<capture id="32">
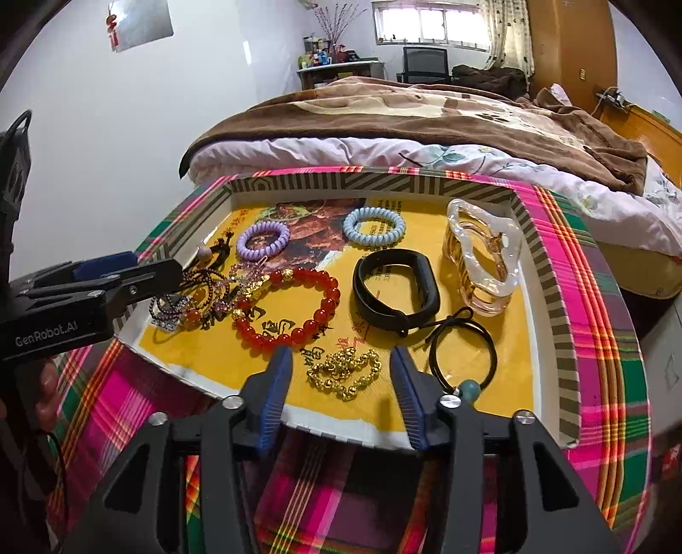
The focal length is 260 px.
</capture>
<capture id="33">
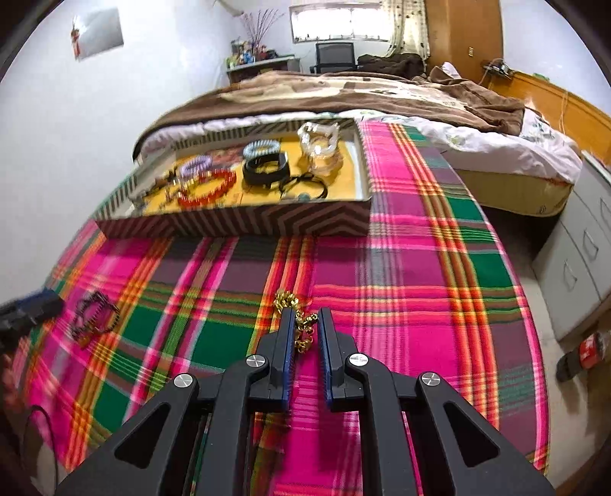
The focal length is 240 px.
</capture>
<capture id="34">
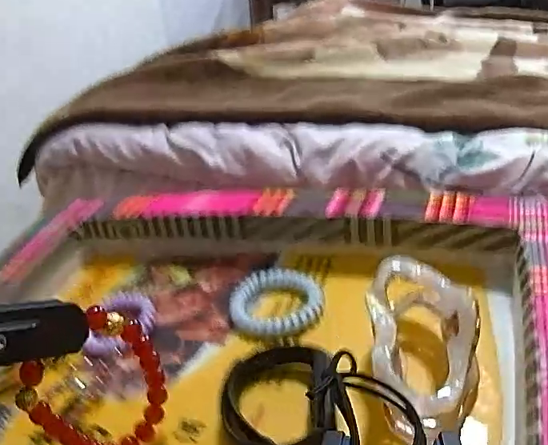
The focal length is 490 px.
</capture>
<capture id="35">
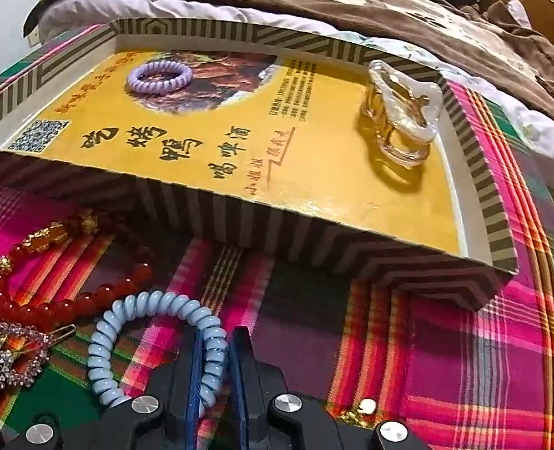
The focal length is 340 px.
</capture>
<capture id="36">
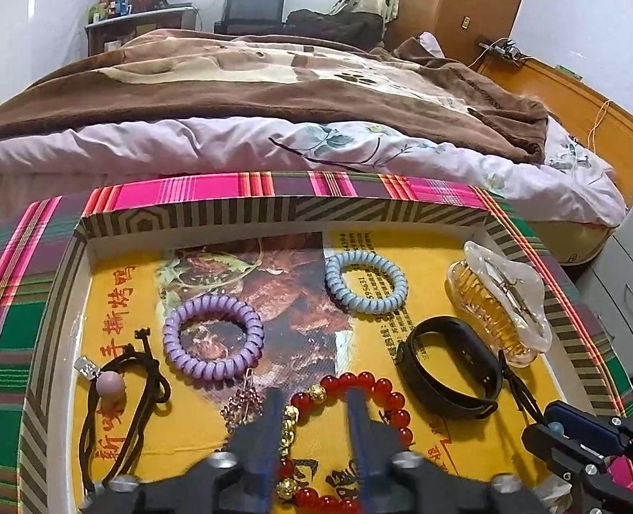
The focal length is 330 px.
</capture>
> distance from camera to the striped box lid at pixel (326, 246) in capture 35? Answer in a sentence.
The striped box lid at pixel (326, 246) in capture 35 sits 13.7 cm from the camera.
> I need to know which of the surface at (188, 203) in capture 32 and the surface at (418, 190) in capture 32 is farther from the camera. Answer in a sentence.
Comparing the surface at (188, 203) in capture 32 with the surface at (418, 190) in capture 32, the object at greater depth is the surface at (188, 203) in capture 32.
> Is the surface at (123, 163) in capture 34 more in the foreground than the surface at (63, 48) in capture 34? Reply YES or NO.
YES.
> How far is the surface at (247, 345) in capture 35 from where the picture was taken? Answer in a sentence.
The range from the camera to the surface at (247, 345) in capture 35 is 10.0 cm.
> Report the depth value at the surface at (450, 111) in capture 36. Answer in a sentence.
The camera is separated from the surface at (450, 111) in capture 36 by 91.3 cm.
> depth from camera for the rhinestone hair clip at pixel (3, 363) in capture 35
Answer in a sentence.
In camera coordinates, the rhinestone hair clip at pixel (3, 363) in capture 35 has a depth of 9.1 cm.
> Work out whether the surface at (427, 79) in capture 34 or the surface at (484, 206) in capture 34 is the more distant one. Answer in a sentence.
Measured from the camera, the farther of the surface at (427, 79) in capture 34 and the surface at (484, 206) in capture 34 is the surface at (427, 79) in capture 34.
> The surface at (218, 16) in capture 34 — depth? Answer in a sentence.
The camera is separated from the surface at (218, 16) in capture 34 by 236.3 cm.
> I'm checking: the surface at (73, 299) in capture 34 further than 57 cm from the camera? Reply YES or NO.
NO.
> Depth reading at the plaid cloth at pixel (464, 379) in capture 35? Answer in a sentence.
Relative to the camera, the plaid cloth at pixel (464, 379) in capture 35 sits at a depth of 12.7 cm.
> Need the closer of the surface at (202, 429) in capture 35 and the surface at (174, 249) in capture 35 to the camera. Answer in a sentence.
Between the surface at (202, 429) in capture 35 and the surface at (174, 249) in capture 35, the one closer to the camera is the surface at (202, 429) in capture 35.
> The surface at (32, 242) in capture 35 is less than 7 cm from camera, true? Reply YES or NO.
NO.
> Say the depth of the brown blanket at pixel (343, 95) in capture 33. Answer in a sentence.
Seen from the camera, the brown blanket at pixel (343, 95) in capture 33 lies at a depth of 78.1 cm.
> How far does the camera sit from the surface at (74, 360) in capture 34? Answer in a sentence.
Measured from the camera, the surface at (74, 360) in capture 34 is 27.8 cm away.
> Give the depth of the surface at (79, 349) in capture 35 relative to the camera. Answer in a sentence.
From the lens, the surface at (79, 349) in capture 35 is about 11.2 cm away.
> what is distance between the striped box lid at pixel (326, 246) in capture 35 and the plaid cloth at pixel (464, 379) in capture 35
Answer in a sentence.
The straight-line distance between the striped box lid at pixel (326, 246) in capture 35 and the plaid cloth at pixel (464, 379) in capture 35 is 9.0 cm.
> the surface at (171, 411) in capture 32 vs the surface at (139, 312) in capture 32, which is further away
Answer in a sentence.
Between the surface at (139, 312) in capture 32 and the surface at (171, 411) in capture 32, the one that lies farther from the camera is the surface at (139, 312) in capture 32.
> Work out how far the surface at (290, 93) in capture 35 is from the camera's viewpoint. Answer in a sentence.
The surface at (290, 93) in capture 35 appears at a camera distance of 25.2 cm.
